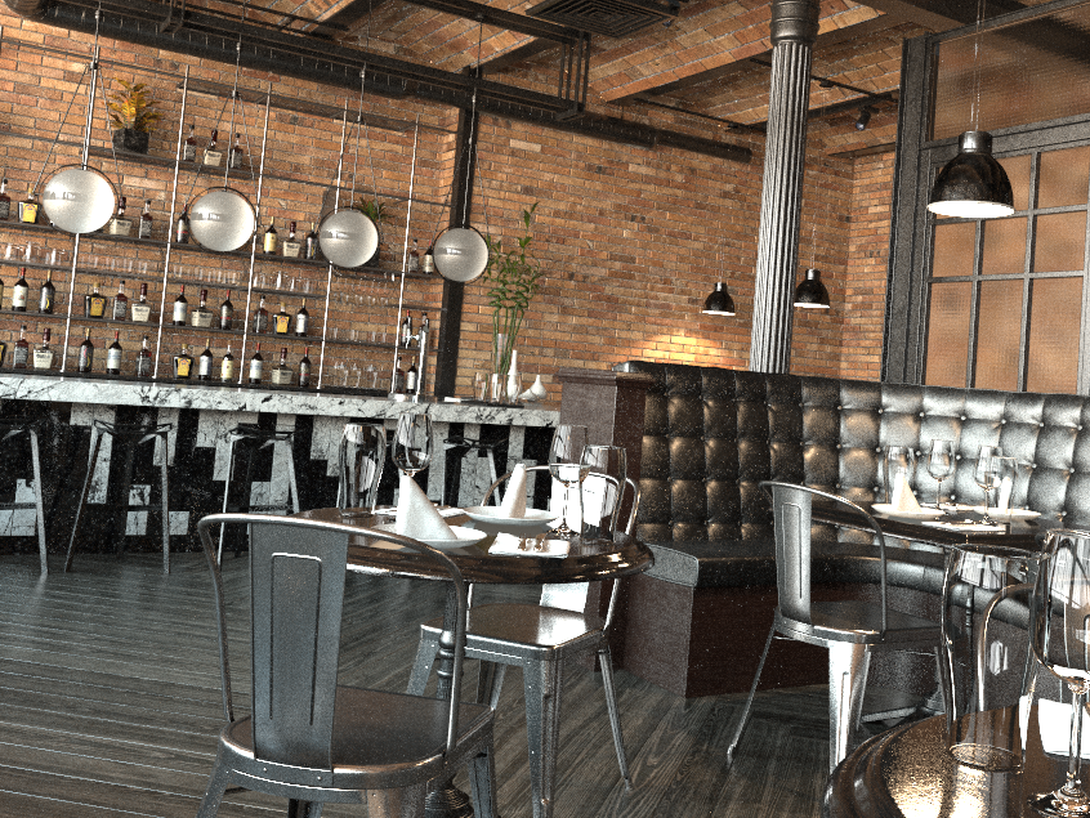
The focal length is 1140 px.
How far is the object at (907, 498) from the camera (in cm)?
366.7
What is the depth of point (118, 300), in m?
7.779
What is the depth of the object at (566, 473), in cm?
260.1
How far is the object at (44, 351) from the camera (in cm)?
755.6
